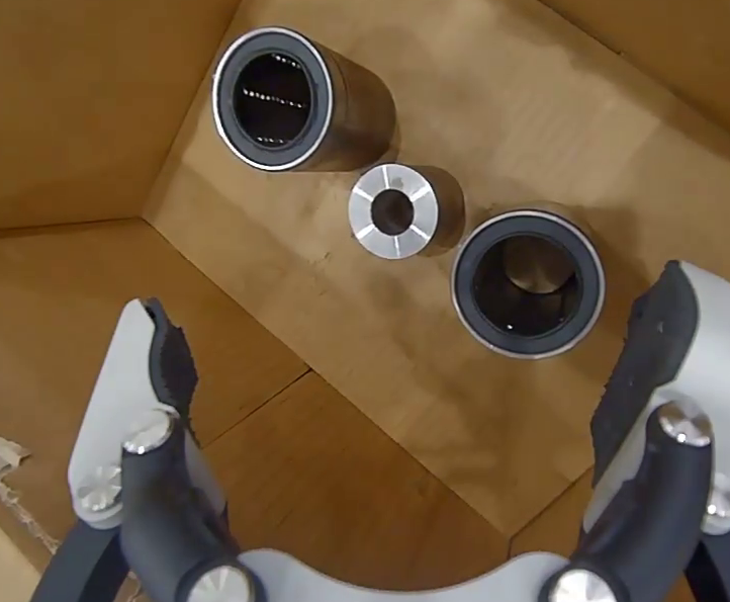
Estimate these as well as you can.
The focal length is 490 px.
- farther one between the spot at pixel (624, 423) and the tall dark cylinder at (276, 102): The tall dark cylinder at (276, 102).
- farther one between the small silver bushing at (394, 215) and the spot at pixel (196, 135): The spot at pixel (196, 135).
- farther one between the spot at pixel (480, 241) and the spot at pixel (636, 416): The spot at pixel (480, 241).
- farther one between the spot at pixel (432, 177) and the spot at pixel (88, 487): The spot at pixel (432, 177).
